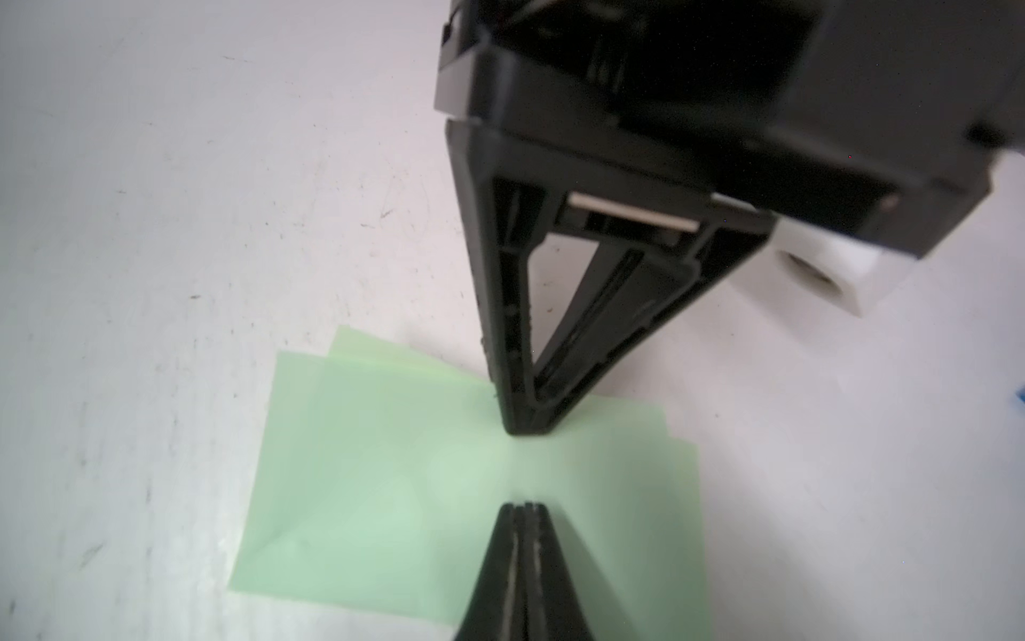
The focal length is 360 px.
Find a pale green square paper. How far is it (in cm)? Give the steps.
Pixel: (443, 500)
Edges: (260, 453), (703, 547)
Apparent span = √((703 - 260)² + (547 - 453)²) = 453 px
True span ≈ 12.6 cm
Distance from the camera = focal length × true span / apparent span = 360 × 12.6 / 453 = 10.0 cm
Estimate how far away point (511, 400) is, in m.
0.10
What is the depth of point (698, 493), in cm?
11.0
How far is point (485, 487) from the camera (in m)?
0.10
